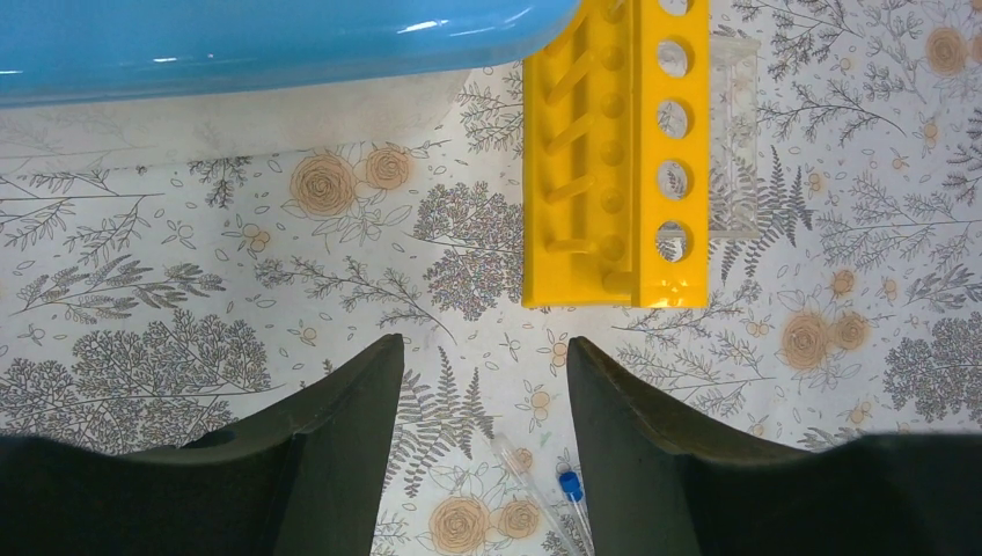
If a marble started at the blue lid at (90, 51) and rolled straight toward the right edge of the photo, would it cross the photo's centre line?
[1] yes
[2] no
1
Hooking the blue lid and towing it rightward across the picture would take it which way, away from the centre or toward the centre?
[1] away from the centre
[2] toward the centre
2
